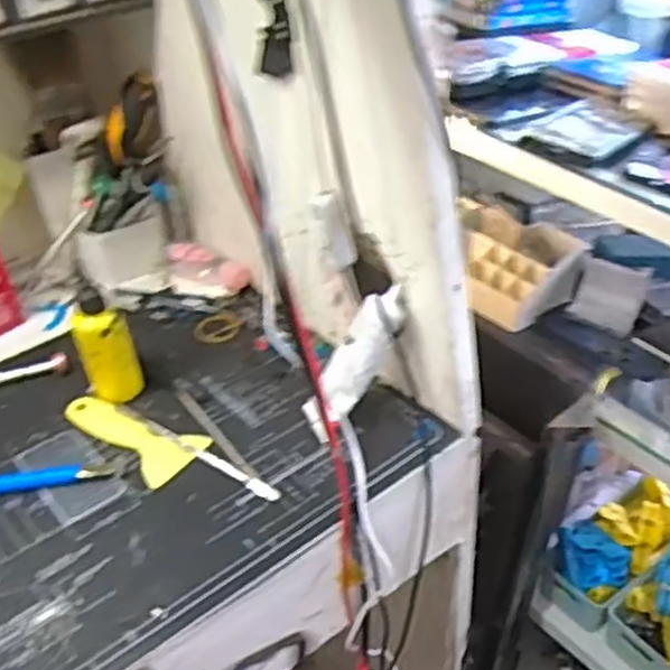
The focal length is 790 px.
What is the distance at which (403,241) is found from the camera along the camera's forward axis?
551 mm

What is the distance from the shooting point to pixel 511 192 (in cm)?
105.5

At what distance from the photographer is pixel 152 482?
0.57m

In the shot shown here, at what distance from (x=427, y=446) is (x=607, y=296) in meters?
0.49

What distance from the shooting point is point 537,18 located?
986 millimetres

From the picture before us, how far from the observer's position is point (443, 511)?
609 millimetres

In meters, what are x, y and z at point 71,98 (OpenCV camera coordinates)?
(-0.247, -0.221, 0.805)

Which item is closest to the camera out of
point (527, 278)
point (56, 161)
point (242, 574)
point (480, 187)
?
point (242, 574)

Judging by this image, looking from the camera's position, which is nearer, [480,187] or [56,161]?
[56,161]

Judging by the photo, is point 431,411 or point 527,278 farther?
point 527,278

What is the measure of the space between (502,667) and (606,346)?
434 millimetres

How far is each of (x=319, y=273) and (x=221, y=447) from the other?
0.566ft

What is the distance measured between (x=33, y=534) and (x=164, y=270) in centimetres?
31.7

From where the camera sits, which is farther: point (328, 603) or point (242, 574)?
point (328, 603)

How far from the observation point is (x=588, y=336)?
0.95 m

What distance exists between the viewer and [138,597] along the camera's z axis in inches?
19.53

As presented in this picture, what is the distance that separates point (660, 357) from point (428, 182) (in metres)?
0.53

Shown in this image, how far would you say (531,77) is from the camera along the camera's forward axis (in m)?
0.89

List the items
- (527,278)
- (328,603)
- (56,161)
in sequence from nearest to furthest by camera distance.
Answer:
(328,603) < (56,161) < (527,278)

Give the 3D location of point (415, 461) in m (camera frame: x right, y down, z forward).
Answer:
(0.059, 0.093, 0.567)

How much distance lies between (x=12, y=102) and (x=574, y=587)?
85.4 centimetres

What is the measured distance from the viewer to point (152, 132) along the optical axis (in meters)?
0.77

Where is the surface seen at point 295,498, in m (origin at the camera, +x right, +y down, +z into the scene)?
(-0.027, 0.116, 0.554)
